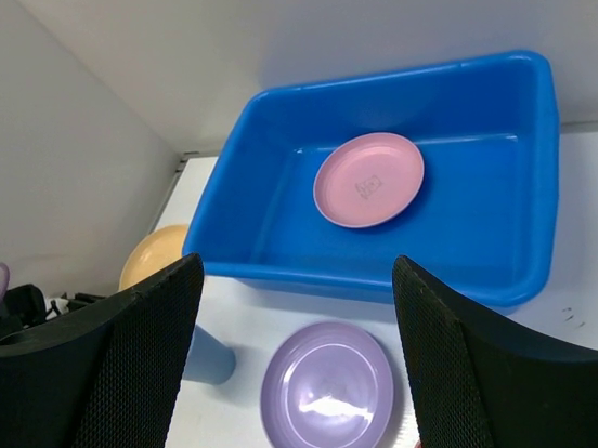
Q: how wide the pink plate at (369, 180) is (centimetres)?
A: 19.7 centimetres
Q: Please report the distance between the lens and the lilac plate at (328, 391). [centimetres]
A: 59.5 centimetres
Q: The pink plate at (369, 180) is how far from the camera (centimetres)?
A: 75.3 centimetres
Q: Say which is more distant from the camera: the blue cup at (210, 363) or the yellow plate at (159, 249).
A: The yellow plate
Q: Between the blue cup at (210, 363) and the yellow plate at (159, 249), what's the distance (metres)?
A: 0.364 metres
